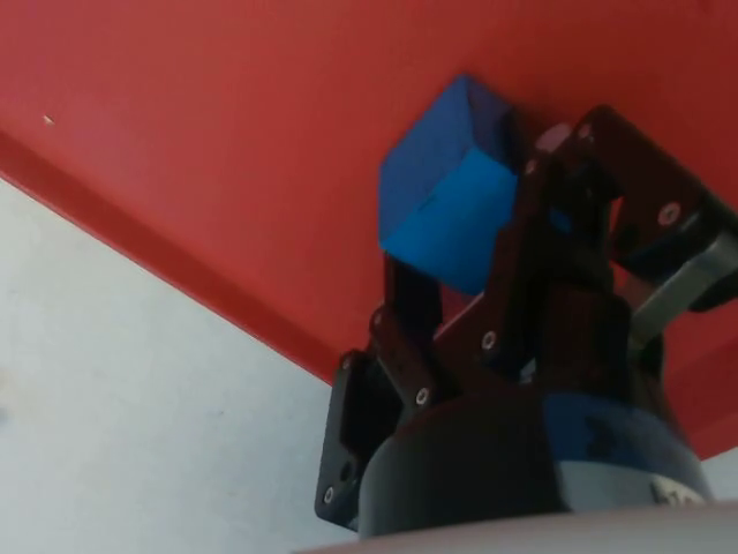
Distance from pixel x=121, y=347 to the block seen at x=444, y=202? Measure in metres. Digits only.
0.208
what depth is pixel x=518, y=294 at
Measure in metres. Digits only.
0.163
